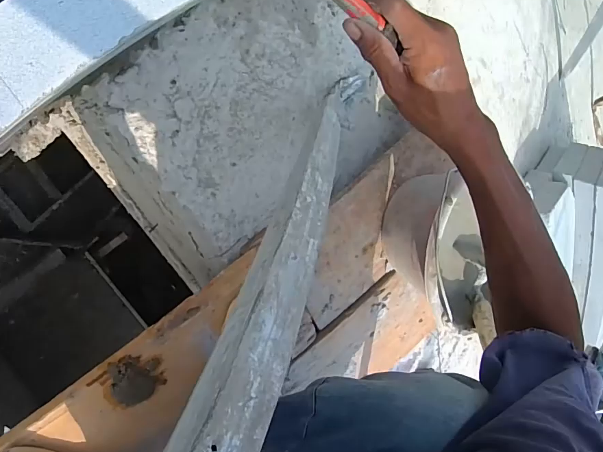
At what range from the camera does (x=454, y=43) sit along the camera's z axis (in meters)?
0.281

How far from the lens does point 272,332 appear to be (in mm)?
223

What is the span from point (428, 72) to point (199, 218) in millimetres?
362

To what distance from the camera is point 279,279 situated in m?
0.251

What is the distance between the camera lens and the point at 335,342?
2.181ft

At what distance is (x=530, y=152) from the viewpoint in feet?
3.687

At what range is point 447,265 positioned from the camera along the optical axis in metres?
0.597

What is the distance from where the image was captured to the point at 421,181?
26.36 inches

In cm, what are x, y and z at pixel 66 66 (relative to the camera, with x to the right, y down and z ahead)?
(-14.5, -10.8, 23.0)

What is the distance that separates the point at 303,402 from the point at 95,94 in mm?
446

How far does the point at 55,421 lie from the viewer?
1.498 feet

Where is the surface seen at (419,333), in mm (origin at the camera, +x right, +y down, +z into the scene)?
(235, 197, 777)

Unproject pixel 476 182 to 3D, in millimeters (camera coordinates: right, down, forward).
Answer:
(142, -35, 318)

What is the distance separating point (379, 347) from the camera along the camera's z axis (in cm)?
72.3
